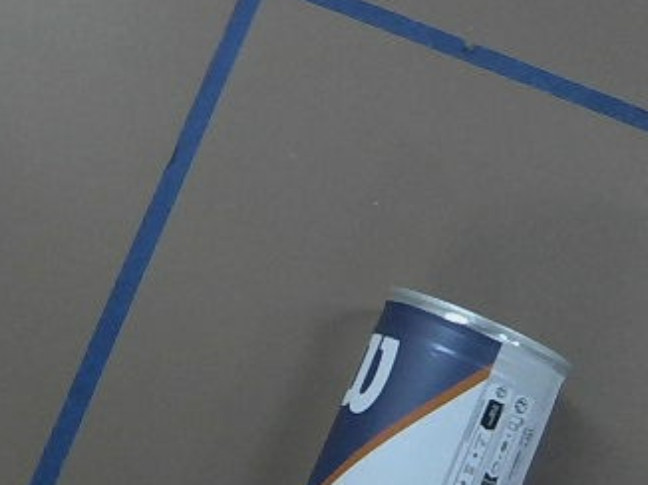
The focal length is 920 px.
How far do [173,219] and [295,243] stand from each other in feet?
0.180

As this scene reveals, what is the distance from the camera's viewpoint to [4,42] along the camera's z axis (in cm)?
41.7

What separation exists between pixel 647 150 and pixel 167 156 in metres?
0.219

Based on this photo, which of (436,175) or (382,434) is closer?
(382,434)

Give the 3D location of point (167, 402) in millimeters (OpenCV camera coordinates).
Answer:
(-67, 68, 401)

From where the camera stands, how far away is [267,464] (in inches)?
15.72

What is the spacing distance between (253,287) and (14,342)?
105mm

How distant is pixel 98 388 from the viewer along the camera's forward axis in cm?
40.0

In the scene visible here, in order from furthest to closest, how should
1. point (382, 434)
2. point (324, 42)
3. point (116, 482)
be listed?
point (324, 42)
point (116, 482)
point (382, 434)

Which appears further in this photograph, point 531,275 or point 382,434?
point 531,275

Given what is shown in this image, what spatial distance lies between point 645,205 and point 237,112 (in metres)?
0.190

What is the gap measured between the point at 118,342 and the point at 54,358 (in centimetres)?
2.8

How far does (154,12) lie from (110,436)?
0.190 m

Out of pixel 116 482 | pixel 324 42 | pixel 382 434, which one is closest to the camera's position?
pixel 382 434

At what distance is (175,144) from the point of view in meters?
0.414

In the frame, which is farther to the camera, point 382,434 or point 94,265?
point 94,265

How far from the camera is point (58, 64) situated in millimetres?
417

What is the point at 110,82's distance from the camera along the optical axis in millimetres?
417

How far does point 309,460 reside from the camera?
1.314 ft

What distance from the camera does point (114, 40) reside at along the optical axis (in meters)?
0.419

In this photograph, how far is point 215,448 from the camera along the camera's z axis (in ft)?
1.310

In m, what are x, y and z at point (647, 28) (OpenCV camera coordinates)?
(0.153, -0.101, 0.430)

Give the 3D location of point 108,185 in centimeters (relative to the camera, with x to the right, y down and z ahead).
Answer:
(-9.6, -2.5, 41.1)
